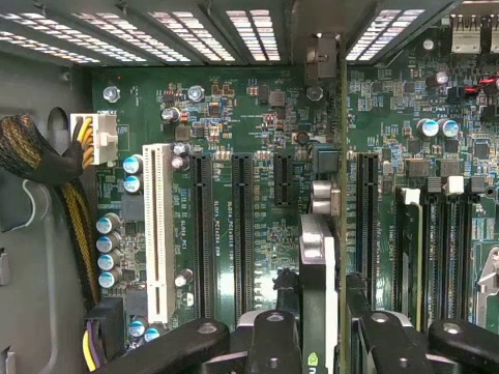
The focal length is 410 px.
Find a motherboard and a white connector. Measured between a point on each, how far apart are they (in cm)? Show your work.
Motherboard: pixel (486, 214), depth ≈ 20.6 cm
White connector: pixel (104, 122), depth ≈ 18.8 cm
Gap in the image plane ≈ 19.1 cm
Depth gap = 20.6 - 18.8 = 1.8 cm
Distance = √(gap in the image plane² + depth gap²) = √(19.1² + 1.8²) = 19.2 cm
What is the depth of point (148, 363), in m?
0.085
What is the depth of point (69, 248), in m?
0.195
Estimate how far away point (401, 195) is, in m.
0.198
